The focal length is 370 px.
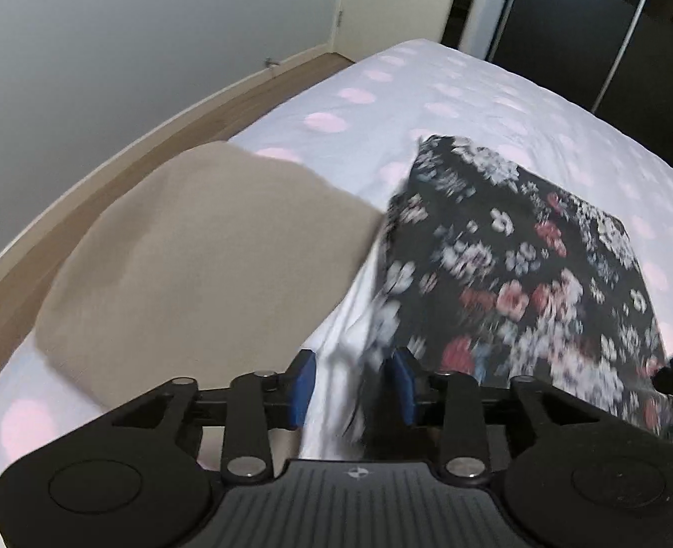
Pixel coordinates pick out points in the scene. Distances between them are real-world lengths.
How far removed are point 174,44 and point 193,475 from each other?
1.393m

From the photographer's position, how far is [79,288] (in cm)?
23.5

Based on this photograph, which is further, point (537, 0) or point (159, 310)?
point (537, 0)

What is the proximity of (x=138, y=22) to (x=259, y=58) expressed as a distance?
689mm

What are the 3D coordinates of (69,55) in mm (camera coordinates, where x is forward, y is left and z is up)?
(716, 766, 609)

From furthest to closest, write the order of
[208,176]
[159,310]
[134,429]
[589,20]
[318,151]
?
[589,20] → [318,151] → [208,176] → [159,310] → [134,429]

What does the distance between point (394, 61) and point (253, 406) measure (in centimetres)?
94.3

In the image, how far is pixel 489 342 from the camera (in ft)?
0.507

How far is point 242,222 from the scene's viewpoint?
0.934 feet

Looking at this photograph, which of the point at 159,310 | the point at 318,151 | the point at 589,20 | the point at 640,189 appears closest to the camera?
the point at 159,310

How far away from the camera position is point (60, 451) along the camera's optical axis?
0.178ft

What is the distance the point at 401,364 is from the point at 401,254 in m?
0.068

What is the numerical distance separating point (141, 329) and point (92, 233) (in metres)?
0.090

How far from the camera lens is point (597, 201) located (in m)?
0.565

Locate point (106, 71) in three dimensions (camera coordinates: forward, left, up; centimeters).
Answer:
(87.0, 72.1, 61.6)

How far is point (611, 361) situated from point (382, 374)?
0.443 feet

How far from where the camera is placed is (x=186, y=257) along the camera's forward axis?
263 millimetres

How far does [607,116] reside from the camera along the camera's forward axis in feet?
4.921

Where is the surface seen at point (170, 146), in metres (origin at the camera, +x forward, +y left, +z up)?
(1.262, 0.629, 0.475)

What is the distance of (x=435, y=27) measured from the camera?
144.4 cm

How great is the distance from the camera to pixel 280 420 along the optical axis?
0.100 m

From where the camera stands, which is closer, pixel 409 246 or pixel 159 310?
pixel 409 246

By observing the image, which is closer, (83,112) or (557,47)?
(83,112)
